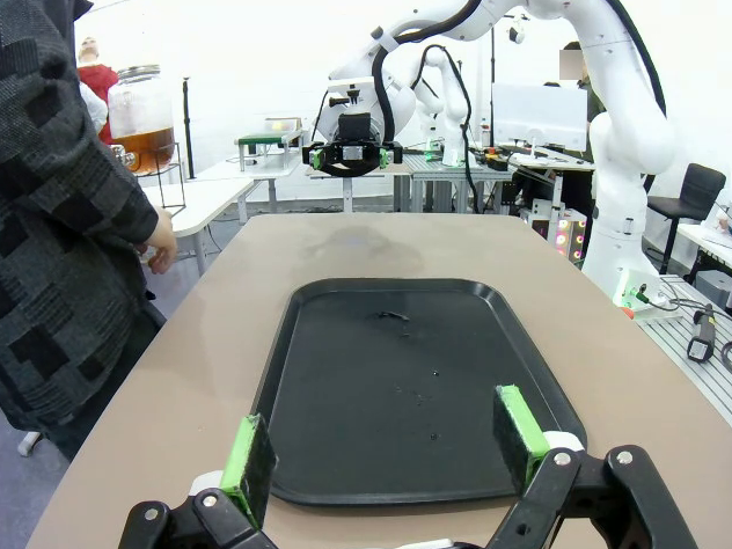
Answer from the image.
Determine whether the jar dispenser located at (x=140, y=117) is positioned at a distance of less than 0.37 metres from the camera. Format: JSON Answer: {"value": false}
Can you estimate how far the jar dispenser located at (x=140, y=117) is from the spot at pixel (x=95, y=175)? Use m. Format: JSON Answer: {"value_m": 0.554}
Estimate how far from the lens the spot at pixel (x=288, y=197) is. Use m. Format: JSON Answer: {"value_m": 3.755}
farther from camera: the spot at pixel (x=536, y=220) or the spot at pixel (x=95, y=175)? Format: JSON Answer: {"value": "spot at pixel (x=536, y=220)"}
depth of the spot at pixel (x=114, y=361)
Use m. Format: JSON Answer: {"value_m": 0.461}
which of the spot at pixel (x=360, y=339) and the spot at pixel (x=471, y=154) does the camera see from farther away
Format: JSON Answer: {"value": "spot at pixel (x=471, y=154)"}
Tell me if the spot at pixel (x=49, y=125) is beyond 0.22 metres from the camera. Format: JSON Answer: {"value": true}
